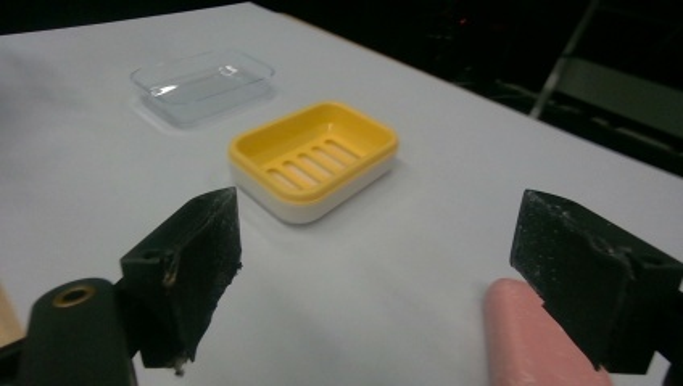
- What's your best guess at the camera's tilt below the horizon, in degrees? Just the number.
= 42
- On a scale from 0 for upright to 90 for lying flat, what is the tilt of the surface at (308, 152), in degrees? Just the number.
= 83
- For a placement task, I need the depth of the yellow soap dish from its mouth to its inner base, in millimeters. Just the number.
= 26
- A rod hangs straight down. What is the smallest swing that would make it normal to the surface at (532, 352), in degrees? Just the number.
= 8
